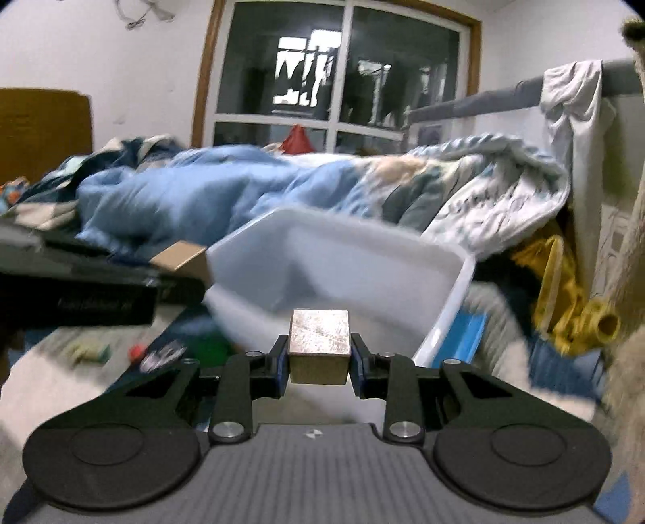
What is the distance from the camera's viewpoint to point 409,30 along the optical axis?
187.0cm

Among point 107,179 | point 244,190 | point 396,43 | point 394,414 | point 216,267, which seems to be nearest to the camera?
point 394,414

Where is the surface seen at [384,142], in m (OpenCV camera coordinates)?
(0.569, -1.102, 2.387)

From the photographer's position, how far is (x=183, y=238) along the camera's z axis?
1.268 feet

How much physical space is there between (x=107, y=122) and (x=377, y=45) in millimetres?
2269

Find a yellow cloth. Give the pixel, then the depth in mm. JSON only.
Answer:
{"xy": [573, 290], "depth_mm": 297}

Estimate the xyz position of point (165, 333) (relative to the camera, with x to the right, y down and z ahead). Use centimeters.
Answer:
(-22.0, 9.0, 38.5)

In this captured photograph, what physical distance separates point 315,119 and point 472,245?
225.6 cm

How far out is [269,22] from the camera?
73.69 inches

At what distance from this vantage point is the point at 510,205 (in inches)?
14.94

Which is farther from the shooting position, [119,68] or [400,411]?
[119,68]

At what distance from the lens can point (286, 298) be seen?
0.455 meters

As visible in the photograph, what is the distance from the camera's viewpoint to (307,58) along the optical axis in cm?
205.5

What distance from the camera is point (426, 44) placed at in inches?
75.92

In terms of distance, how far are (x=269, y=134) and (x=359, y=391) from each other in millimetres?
2568

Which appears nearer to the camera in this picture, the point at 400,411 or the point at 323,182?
the point at 400,411

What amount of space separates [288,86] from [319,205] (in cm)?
225.3

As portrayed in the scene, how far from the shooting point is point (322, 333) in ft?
0.437
